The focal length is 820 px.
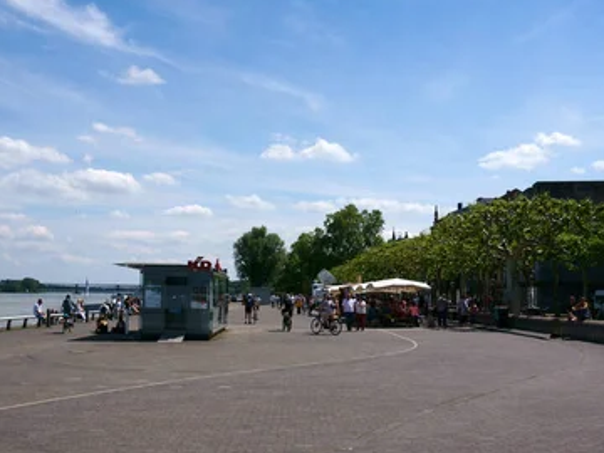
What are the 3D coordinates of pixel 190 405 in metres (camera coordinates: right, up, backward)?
(-1.57, -2.51, -11.47)

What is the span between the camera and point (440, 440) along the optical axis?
350 inches

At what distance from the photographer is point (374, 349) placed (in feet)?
76.7

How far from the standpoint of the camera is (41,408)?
11.1 meters

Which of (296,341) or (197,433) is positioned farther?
(296,341)

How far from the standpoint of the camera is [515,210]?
141ft

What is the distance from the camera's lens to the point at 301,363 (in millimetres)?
18733

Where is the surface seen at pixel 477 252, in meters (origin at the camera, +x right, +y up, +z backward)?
(9.51, -1.42, -44.99)

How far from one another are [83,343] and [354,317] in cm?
1348

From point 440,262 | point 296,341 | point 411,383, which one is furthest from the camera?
point 440,262

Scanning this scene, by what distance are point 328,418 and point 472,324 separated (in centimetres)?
3366

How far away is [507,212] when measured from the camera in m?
42.8

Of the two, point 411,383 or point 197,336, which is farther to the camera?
point 197,336

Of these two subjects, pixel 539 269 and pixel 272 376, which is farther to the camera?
pixel 539 269

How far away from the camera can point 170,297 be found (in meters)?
28.7

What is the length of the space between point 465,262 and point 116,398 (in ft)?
127

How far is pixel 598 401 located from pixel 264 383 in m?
5.45

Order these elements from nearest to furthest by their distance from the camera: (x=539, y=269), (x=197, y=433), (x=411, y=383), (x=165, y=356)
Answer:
(x=197, y=433) → (x=411, y=383) → (x=165, y=356) → (x=539, y=269)

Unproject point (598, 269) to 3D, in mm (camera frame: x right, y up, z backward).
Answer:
(27101, -3931, -76307)

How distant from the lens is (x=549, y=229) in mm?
41893

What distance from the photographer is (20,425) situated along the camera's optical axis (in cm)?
969

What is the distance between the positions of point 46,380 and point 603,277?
69.2 m

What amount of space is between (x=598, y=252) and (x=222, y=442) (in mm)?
35574
